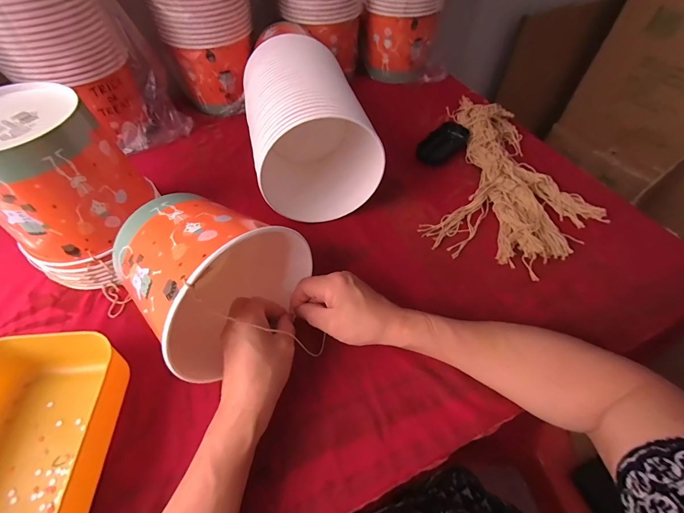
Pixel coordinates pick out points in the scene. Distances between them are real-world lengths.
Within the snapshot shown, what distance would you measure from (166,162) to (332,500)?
56.1cm

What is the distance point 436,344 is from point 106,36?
0.616 metres

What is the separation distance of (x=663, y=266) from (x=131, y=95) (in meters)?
0.834

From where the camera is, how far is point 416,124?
623 millimetres

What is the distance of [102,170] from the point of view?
0.346m

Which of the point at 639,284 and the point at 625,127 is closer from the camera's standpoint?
the point at 639,284

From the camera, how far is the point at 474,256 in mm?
441

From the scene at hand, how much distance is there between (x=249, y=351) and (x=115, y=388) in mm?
148

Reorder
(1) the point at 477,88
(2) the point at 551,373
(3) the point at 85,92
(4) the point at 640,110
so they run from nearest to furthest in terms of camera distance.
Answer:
1. (2) the point at 551,373
2. (3) the point at 85,92
3. (4) the point at 640,110
4. (1) the point at 477,88

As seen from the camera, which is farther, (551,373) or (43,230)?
(43,230)

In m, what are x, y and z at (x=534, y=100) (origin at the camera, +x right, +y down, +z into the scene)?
(0.676, -0.547, 1.131)

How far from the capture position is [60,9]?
0.417 metres

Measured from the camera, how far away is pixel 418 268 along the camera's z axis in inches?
16.72

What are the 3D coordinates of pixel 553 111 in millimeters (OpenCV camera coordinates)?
(751, -514, 1142)

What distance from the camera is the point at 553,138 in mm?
1235

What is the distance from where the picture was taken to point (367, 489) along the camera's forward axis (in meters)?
0.293

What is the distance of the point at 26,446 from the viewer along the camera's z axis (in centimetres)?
30.7

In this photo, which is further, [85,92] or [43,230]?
[85,92]

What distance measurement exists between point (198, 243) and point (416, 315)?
0.697 ft

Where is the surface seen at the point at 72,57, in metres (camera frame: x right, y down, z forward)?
(-0.379, -0.279, 0.451)

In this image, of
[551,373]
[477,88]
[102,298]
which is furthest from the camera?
[477,88]

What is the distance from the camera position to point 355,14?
2.004 ft

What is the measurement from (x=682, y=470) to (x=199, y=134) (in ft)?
2.436
